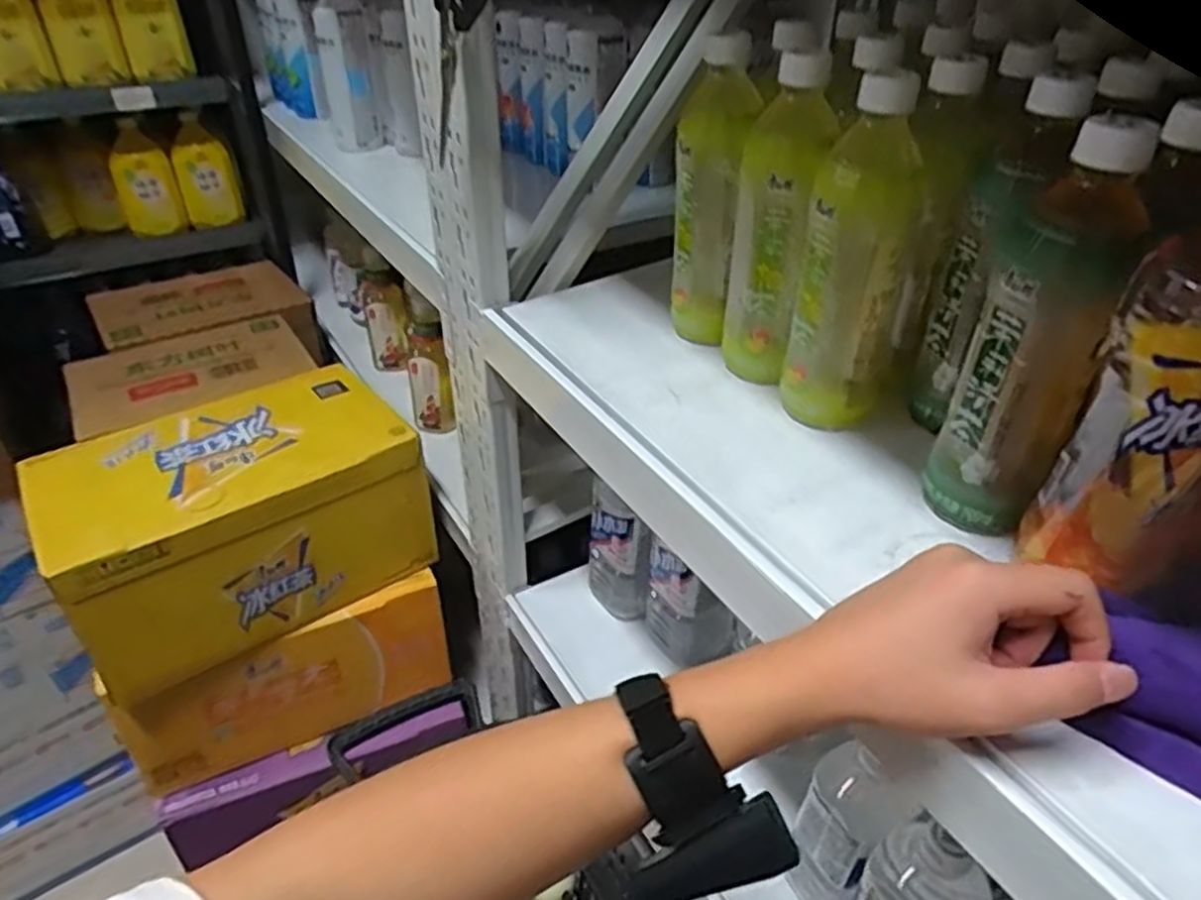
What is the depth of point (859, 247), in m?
0.448
